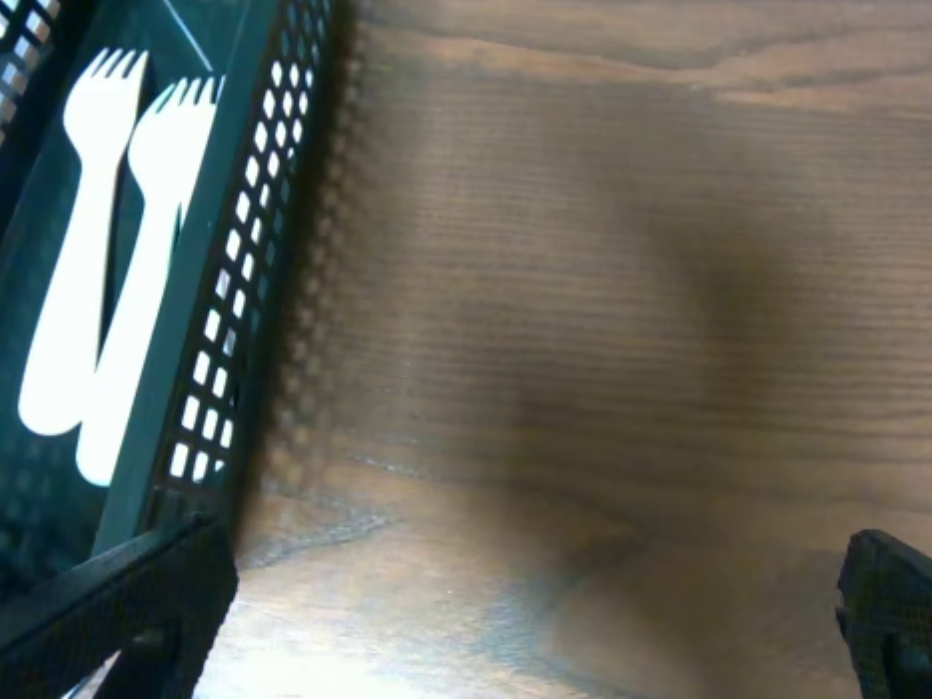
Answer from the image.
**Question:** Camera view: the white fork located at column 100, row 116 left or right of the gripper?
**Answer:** left

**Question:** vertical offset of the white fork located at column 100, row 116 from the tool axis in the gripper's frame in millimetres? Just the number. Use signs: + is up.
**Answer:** +46

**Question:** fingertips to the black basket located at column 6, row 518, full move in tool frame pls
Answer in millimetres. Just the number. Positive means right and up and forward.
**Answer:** [-166, -65, +87]

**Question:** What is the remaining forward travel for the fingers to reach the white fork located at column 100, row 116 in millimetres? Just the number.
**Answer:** 188

